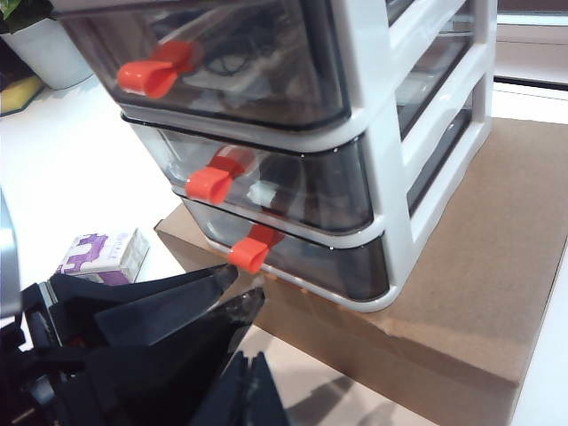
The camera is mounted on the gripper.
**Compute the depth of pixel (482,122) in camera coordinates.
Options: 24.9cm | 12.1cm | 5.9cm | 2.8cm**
24.9cm

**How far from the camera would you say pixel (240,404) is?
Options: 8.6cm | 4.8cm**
8.6cm

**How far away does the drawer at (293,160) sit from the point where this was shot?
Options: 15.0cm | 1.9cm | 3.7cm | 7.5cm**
15.0cm

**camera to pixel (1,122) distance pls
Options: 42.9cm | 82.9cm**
82.9cm

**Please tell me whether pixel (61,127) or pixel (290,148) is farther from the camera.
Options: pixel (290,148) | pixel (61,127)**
pixel (61,127)

